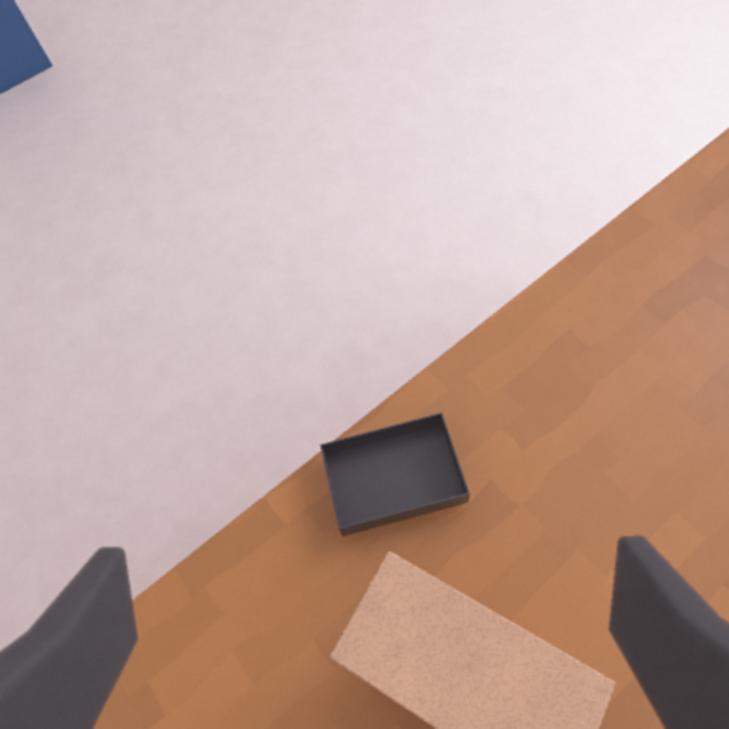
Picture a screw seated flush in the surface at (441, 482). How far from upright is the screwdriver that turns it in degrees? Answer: 0
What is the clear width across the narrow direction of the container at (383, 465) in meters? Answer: 0.09
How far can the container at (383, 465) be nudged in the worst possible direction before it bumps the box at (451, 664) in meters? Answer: 0.08
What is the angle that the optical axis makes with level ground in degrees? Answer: 60
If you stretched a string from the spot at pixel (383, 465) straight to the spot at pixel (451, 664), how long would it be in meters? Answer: 0.31
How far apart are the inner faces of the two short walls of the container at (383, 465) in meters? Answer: 0.14
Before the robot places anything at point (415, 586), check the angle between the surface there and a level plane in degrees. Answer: 0
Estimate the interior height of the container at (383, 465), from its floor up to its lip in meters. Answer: 0.03
